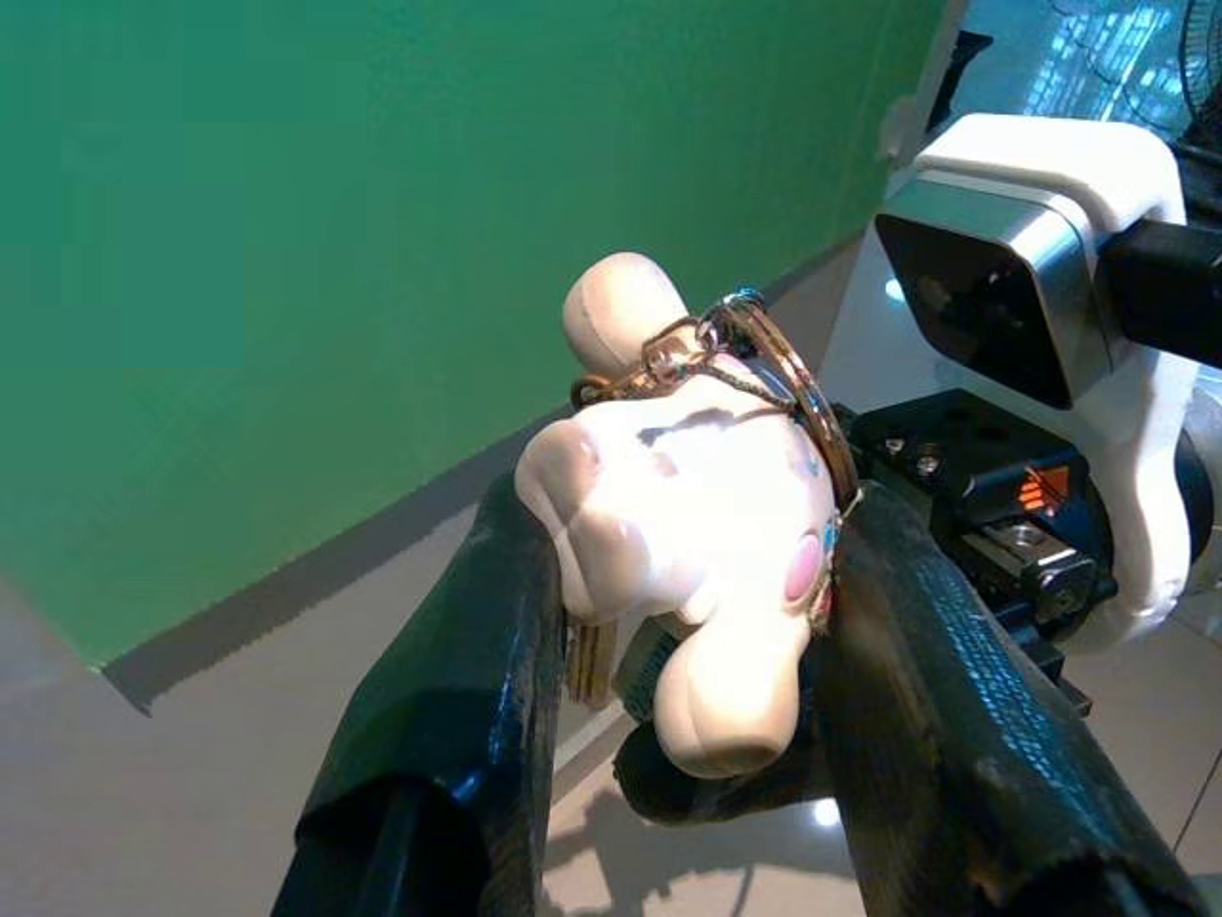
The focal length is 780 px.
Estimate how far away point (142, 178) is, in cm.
23.5
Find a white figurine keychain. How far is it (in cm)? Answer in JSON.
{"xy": [694, 495], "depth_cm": 8.2}
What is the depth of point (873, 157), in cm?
57.1
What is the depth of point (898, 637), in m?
0.071
